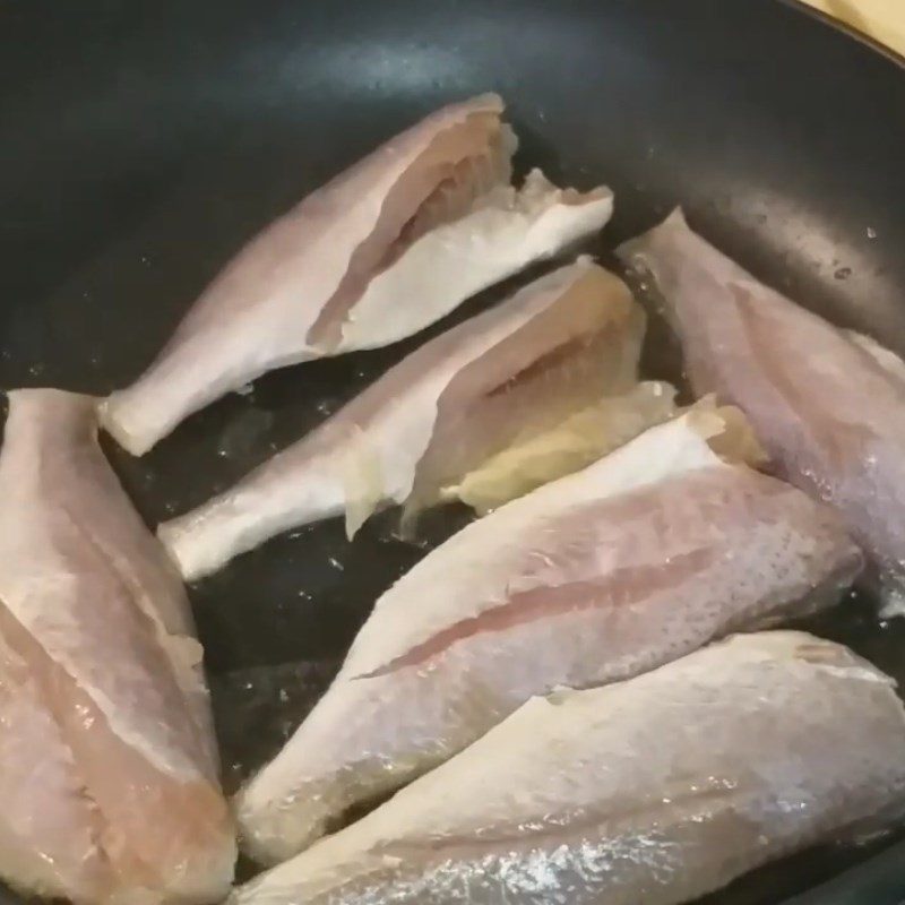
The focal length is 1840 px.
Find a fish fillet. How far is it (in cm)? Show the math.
Position in the image: (549, 614)
Endpoints: (241, 791), (793, 488)
Size in pixels = √((793 - 241)² + (791 - 488)²) = 630 px
True size ≈ 12.5 cm
Depth = focal length × true size / size in pixels = 1840 × 12.5 / 630 = 36.5 cm
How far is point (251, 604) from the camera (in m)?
0.39
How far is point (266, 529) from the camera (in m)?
0.39
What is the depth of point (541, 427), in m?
0.40
